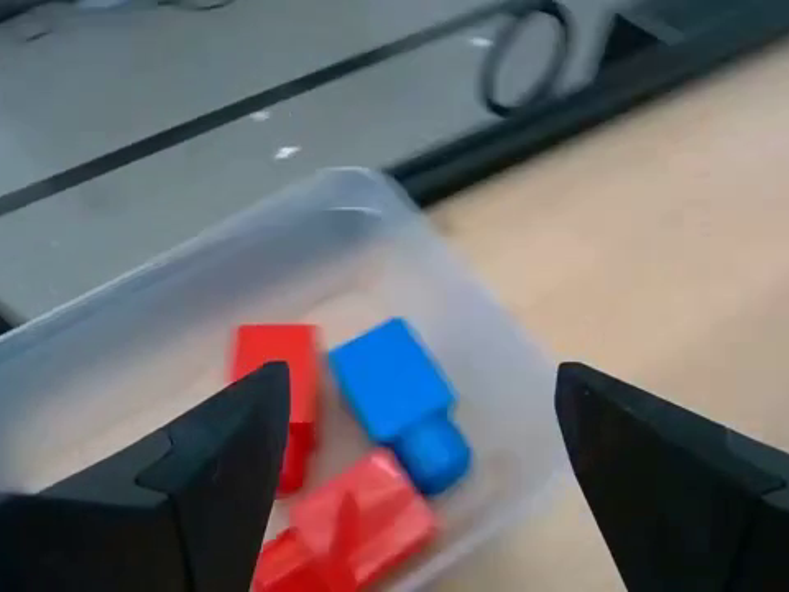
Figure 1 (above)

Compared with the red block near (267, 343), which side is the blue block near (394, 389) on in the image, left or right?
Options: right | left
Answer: right
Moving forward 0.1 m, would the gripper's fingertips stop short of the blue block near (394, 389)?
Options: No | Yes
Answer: No
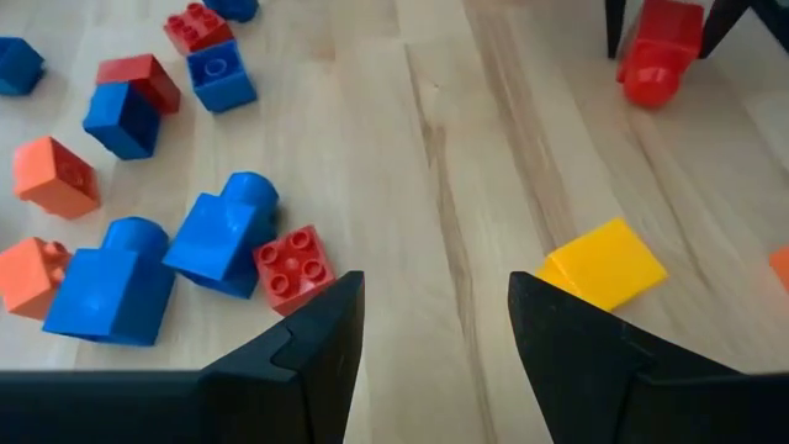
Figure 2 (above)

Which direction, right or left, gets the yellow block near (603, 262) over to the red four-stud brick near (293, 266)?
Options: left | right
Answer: left
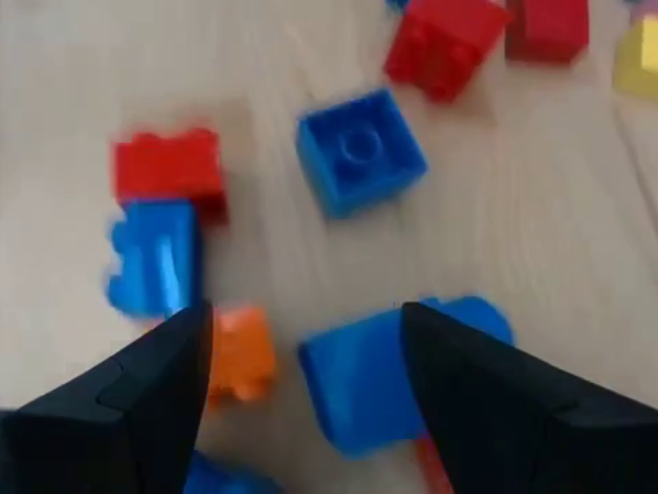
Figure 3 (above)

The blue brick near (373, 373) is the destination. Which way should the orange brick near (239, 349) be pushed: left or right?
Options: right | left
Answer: right
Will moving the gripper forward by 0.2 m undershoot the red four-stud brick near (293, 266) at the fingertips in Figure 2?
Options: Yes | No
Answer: No
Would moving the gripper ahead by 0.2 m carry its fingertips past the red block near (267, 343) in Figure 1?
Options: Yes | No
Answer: Yes
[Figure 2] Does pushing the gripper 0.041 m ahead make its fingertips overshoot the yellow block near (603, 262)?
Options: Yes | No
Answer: No
